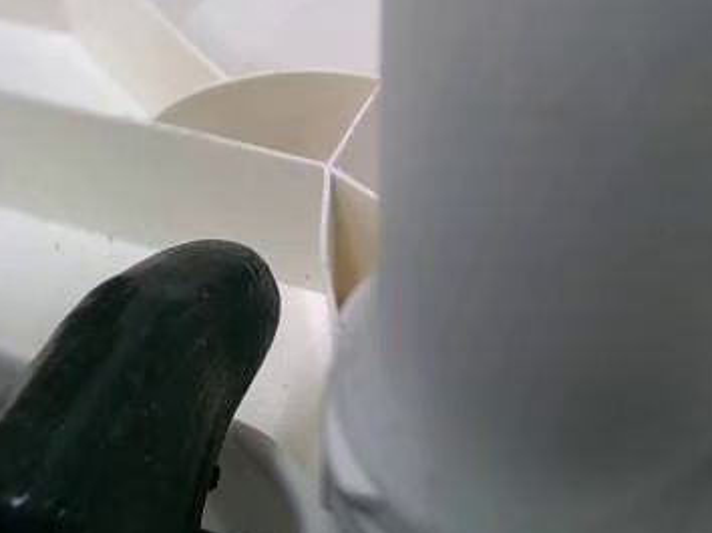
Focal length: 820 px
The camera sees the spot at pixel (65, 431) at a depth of 6.2 centimetres.
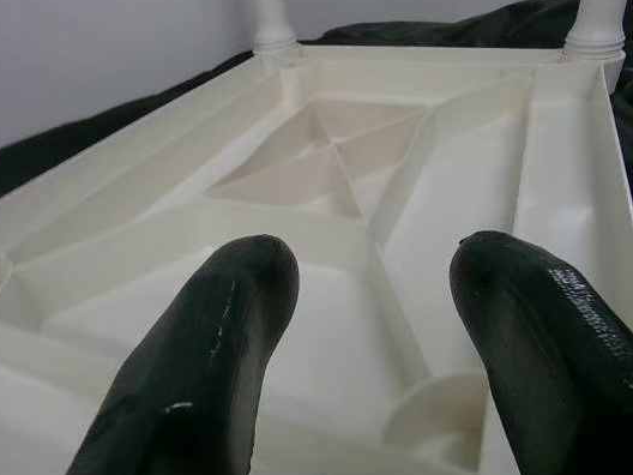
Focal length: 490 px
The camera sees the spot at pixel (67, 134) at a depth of 47.2 centimetres.
